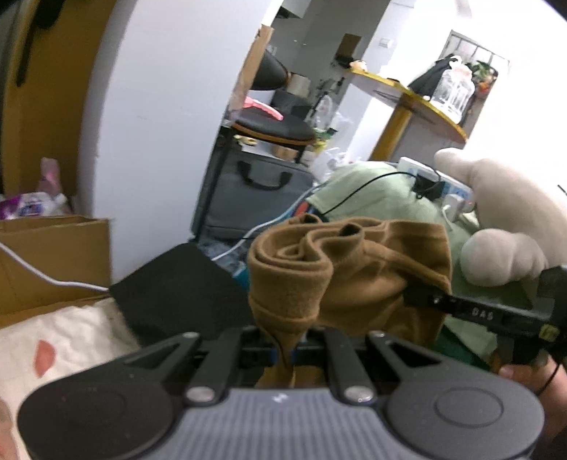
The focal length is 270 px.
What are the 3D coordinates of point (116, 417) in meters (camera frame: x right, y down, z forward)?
(-0.038, 0.041, 0.039)

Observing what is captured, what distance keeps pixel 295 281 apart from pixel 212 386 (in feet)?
0.16

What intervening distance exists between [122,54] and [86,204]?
0.962 ft

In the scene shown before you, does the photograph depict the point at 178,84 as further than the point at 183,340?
Yes

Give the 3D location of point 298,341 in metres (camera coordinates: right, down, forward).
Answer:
(0.006, 0.044, 0.099)

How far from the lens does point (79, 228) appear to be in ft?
1.14

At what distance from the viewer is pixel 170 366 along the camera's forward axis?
0.214 ft

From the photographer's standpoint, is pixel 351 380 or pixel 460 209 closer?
pixel 351 380

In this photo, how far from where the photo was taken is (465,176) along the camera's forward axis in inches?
15.44

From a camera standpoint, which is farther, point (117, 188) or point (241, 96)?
point (241, 96)

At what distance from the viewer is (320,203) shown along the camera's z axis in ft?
1.56

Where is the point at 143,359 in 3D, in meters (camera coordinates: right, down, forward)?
(-0.044, 0.040, 0.068)

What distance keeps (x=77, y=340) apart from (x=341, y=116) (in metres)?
2.05

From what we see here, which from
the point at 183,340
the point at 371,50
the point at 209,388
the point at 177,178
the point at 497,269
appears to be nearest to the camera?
the point at 209,388

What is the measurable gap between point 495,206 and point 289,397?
421 millimetres

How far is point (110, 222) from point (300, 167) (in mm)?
629

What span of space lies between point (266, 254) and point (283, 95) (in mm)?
2941

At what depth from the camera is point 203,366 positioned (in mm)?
69

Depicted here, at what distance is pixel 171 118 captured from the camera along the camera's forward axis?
39.2 cm

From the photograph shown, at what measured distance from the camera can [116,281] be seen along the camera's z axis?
0.47m

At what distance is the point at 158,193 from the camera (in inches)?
18.10

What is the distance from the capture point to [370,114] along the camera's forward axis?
5.962 ft

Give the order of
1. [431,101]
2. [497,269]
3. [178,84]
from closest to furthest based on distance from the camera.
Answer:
[497,269]
[178,84]
[431,101]
